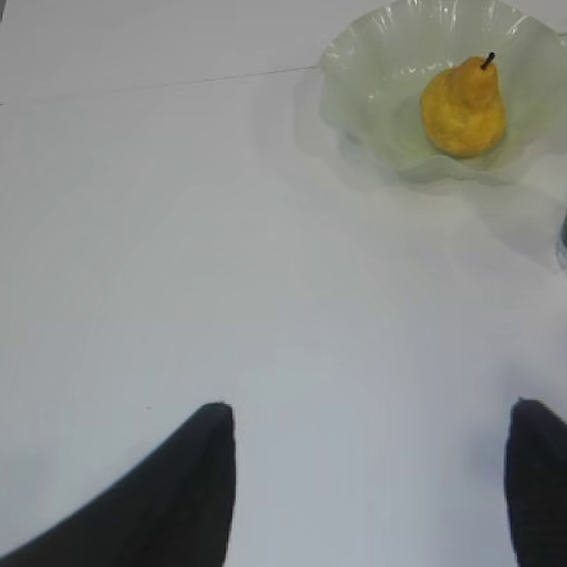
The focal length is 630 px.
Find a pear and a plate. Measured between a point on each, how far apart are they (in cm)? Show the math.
Pear: pixel (463, 107), depth ≈ 49.6 cm
Plate: pixel (372, 69), depth ≈ 57.4 cm
Offset across the image ≈ 8.9 cm
Depth offset = 57.4 − 49.6 = 7.8 cm
Straight-line distance = √(offset across the image² + depth offset²) = √(8.9² + 7.8²) = 11.8 cm
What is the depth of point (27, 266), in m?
0.501
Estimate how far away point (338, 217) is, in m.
0.514
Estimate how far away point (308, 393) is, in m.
0.432
